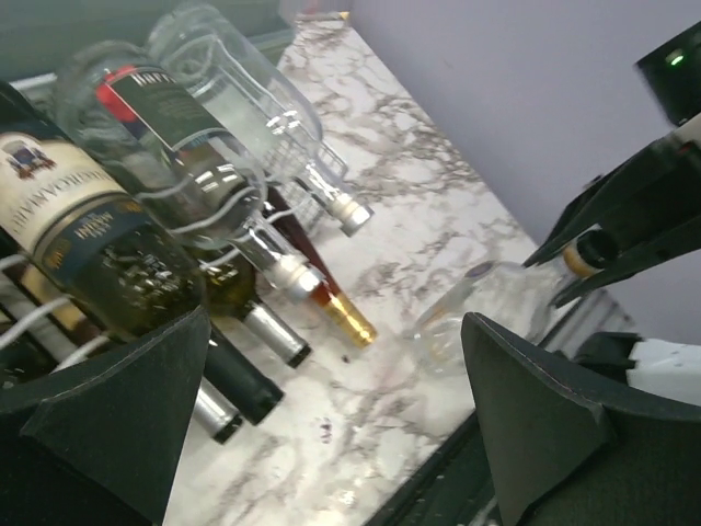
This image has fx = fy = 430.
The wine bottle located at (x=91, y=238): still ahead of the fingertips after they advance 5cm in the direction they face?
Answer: yep
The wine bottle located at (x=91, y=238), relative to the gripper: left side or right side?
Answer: left
